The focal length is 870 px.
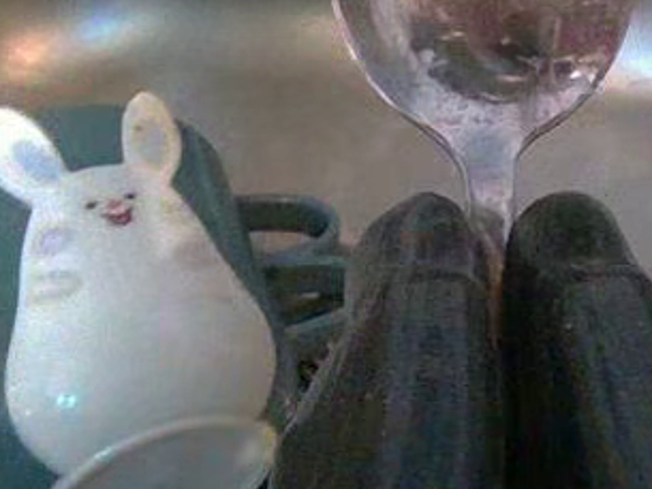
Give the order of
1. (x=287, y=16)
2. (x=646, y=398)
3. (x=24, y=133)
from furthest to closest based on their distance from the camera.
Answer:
(x=287, y=16) → (x=24, y=133) → (x=646, y=398)

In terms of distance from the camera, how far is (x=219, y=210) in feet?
0.754

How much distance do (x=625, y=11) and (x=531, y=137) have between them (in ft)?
0.070

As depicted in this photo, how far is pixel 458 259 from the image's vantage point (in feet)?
0.280

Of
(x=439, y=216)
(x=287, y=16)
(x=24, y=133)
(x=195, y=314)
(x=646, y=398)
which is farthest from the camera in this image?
(x=287, y=16)

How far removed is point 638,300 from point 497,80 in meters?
0.049

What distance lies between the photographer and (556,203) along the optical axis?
103 mm

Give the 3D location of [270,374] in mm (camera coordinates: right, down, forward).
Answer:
(-12, 30, 203)

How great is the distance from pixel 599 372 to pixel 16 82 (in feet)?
1.031

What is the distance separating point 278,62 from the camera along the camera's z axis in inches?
12.11

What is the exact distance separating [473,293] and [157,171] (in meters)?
0.164

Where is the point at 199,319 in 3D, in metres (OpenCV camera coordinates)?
(-0.028, 0.017, 0.202)

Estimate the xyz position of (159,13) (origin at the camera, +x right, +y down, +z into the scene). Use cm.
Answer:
(-6.1, -8.6, 32.4)

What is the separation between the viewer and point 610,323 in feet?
0.221

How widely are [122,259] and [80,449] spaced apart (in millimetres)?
43

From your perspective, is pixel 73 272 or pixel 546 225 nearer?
pixel 546 225

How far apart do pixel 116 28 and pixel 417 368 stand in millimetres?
295

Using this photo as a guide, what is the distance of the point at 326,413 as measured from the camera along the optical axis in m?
0.065

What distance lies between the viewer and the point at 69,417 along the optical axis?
19.4 cm

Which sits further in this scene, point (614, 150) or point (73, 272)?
point (614, 150)

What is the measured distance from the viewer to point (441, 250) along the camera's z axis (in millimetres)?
87

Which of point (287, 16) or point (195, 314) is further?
point (287, 16)

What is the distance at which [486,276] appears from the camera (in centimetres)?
9.0
